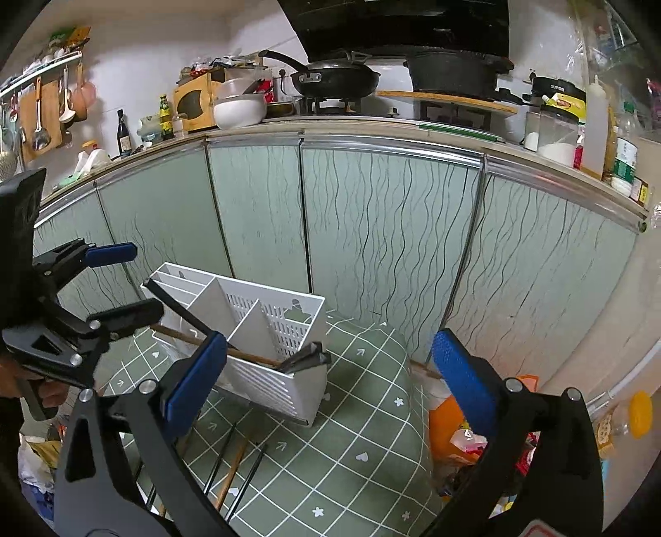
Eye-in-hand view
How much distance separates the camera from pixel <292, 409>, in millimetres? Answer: 266
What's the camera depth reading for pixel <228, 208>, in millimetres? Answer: 912
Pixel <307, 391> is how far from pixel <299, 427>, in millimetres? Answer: 102
